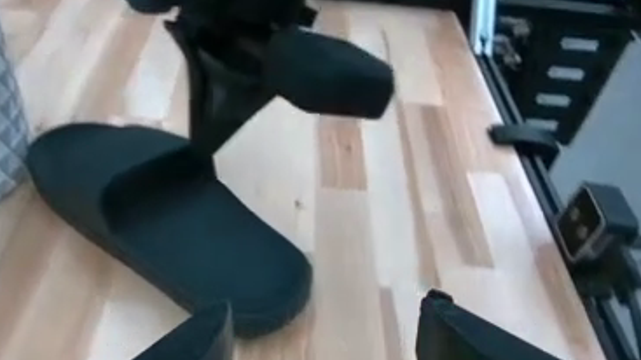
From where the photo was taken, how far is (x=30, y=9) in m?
0.632

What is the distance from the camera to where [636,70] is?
2.845 metres

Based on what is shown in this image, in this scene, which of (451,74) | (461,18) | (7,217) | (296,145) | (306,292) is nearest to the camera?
(306,292)

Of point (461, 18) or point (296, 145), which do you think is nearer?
point (296, 145)

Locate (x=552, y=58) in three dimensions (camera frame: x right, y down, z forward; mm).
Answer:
(310, -161, 806)

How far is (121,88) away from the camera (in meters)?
0.531

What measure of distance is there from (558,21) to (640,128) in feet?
6.294

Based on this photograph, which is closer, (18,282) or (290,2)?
(290,2)

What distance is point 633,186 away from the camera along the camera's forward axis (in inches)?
82.78

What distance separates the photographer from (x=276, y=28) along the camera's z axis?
0.986 feet

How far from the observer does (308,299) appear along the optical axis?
36.9 cm

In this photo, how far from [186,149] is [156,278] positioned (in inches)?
3.55

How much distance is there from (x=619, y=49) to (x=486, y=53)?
237 mm

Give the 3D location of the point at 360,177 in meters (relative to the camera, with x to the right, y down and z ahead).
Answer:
(0.032, -0.001, 0.476)

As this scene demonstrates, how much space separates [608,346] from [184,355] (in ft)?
1.224

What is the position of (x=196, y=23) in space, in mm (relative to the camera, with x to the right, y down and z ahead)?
(-69, -86, 314)

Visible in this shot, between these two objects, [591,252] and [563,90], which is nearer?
[591,252]

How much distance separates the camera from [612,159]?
2217 mm

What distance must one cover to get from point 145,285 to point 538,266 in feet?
0.924

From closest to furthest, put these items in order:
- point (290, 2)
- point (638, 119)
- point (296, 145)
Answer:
point (290, 2)
point (296, 145)
point (638, 119)

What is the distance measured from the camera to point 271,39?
0.270 m

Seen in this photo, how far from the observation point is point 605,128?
2393 mm

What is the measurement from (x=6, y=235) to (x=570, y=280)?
40.2cm
